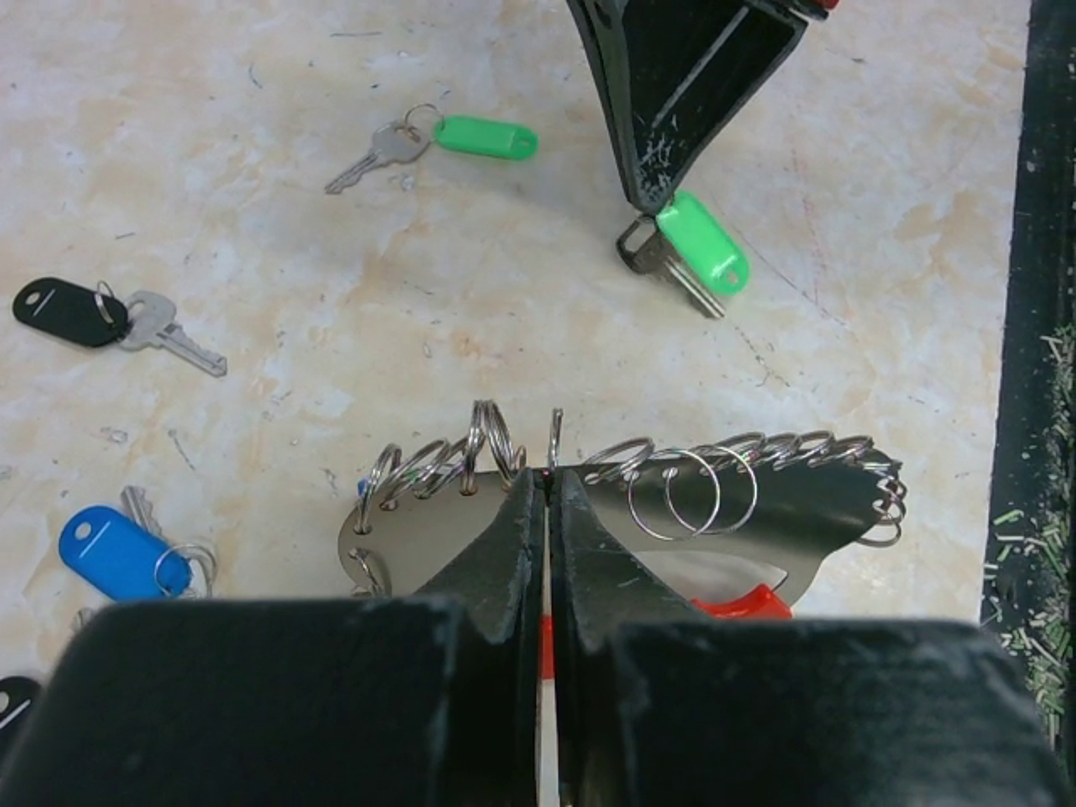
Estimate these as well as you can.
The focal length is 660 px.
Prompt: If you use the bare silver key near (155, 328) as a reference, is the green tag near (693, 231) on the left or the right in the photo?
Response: right

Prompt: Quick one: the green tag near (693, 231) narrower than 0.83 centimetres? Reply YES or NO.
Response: NO

